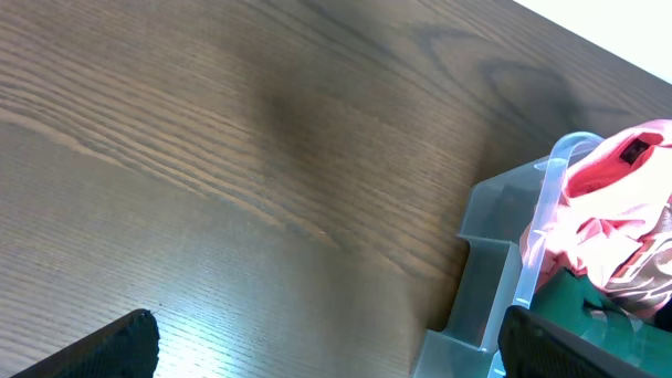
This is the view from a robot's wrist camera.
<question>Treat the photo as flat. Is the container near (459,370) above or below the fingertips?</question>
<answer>In the photo, the container near (459,370) is below the fingertips.</answer>
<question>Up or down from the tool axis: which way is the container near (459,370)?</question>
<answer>The gripper should go down.</answer>
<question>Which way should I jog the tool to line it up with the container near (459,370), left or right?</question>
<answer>Going by the photo, right.</answer>
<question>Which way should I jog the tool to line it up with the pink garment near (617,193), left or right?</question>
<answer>Going by the photo, right.</answer>
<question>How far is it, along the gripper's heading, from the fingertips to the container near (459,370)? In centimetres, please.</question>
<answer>Approx. 14.3 cm.</answer>
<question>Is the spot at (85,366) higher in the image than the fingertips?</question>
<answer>No.</answer>
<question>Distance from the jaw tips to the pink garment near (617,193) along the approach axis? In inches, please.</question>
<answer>5.9 in in the pointing direction.</answer>
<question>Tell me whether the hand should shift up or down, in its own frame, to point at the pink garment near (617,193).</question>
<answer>It's down in the gripper's frame.</answer>
